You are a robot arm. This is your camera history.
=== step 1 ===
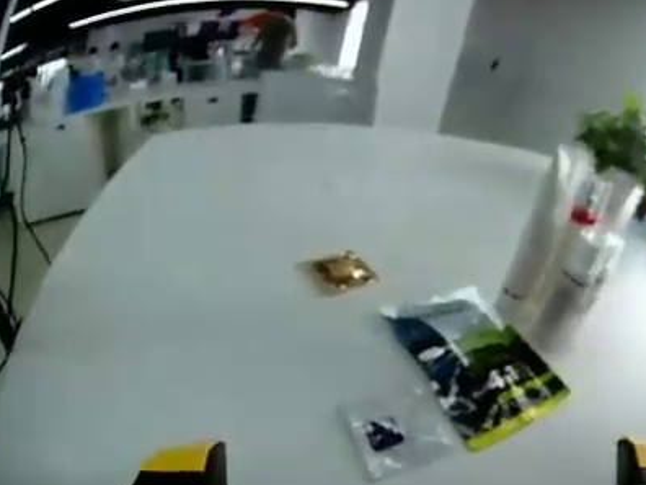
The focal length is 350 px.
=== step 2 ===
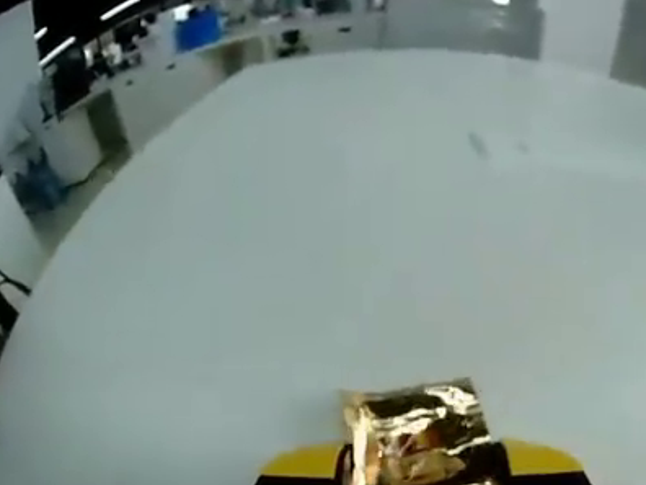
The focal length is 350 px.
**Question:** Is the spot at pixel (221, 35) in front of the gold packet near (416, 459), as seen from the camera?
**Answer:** No.

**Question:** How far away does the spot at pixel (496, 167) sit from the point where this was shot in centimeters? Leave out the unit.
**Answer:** 26.4

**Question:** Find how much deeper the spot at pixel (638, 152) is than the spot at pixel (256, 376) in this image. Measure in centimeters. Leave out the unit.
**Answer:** 12.2

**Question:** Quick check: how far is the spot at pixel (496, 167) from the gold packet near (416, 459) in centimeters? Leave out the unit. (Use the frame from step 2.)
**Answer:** 24.2

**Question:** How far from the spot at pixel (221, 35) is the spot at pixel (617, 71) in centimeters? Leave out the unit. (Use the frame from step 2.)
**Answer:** 309.4

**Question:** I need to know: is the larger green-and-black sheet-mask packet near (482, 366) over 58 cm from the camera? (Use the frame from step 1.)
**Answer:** No.

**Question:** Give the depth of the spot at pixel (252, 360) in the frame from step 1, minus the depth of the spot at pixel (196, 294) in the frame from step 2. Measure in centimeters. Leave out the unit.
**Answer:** 5.1

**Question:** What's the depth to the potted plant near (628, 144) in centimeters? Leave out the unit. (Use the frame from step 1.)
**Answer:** 68.8

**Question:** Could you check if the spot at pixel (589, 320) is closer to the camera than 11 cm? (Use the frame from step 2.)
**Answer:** No.

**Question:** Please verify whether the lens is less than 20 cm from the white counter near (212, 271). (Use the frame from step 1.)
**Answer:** No.

